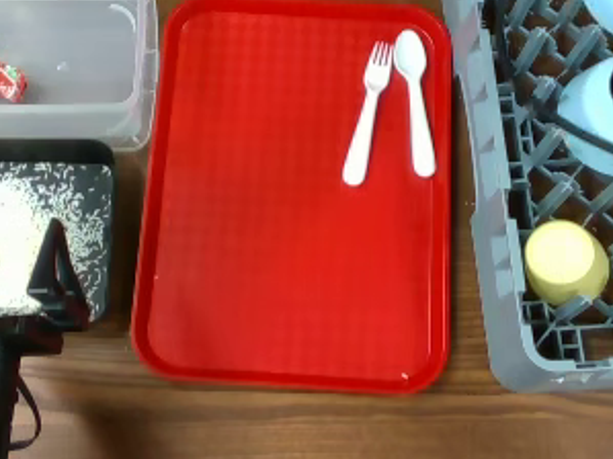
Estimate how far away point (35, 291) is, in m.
0.68
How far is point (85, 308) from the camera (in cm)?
73.3
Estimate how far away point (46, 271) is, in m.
0.70
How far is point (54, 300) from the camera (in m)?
0.69
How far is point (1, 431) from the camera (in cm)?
67.4
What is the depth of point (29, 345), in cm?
70.8
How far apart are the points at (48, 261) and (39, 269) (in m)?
0.009
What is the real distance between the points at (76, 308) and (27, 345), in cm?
4.5
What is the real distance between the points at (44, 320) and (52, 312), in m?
0.03
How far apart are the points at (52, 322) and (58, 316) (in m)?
0.02
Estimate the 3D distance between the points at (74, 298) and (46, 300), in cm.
4.0
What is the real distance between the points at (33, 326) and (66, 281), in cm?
6.0
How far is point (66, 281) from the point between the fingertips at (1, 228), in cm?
7.2
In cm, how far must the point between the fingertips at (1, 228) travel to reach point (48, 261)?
7.4
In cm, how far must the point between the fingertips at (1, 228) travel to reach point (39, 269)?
7.7
